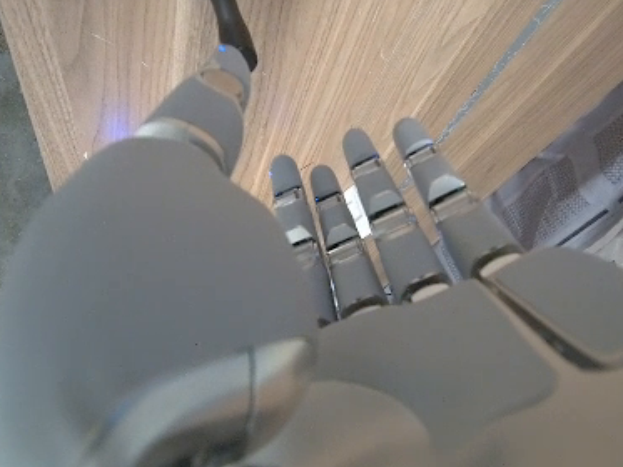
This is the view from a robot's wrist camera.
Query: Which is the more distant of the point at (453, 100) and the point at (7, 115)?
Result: Farther: the point at (7, 115)
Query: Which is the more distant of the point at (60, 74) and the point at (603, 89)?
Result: Farther: the point at (603, 89)
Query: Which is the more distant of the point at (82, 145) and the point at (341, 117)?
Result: Farther: the point at (341, 117)
